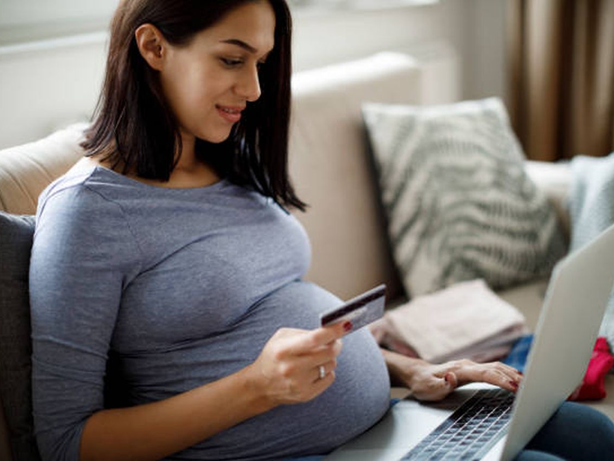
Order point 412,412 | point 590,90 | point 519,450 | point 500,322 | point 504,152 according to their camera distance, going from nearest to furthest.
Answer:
point 519,450
point 412,412
point 500,322
point 504,152
point 590,90

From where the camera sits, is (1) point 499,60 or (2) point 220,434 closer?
(2) point 220,434

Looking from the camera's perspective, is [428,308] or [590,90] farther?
[590,90]

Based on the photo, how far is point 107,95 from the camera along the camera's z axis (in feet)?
3.83

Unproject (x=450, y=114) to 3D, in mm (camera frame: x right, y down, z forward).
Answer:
(360, -291, 1986)

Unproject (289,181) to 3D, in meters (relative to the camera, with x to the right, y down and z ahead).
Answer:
(-0.03, -0.09, 1.50)

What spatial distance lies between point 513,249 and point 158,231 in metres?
1.09

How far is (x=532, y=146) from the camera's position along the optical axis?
2.95m

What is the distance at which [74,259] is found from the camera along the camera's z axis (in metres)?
1.00

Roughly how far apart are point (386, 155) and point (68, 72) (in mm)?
737

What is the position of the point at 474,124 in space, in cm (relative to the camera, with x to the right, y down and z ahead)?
(42, -27, 200)

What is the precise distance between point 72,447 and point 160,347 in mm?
175

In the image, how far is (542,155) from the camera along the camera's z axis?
115 inches

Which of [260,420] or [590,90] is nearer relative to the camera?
[260,420]

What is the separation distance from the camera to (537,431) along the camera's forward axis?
1.09m

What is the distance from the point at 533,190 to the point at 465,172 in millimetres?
193

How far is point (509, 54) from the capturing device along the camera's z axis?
296cm

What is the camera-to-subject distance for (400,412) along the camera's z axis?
1.24m

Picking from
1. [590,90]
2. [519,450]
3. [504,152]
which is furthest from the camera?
[590,90]

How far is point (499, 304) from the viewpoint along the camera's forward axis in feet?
5.52

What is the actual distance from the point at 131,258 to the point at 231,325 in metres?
0.19

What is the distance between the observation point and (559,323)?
911 mm

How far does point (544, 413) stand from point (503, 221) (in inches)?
36.7
